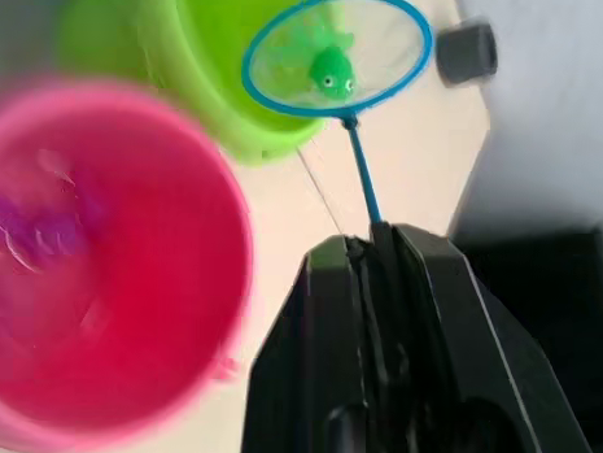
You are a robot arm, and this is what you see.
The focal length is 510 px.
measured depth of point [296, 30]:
8 inches.
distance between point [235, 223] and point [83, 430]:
4 inches.
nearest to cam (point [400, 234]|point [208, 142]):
Point [400, 234].
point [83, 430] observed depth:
6 inches.
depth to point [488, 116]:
31 inches.
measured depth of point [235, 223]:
8 inches.
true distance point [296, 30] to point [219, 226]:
3 inches.
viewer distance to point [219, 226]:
8 inches.
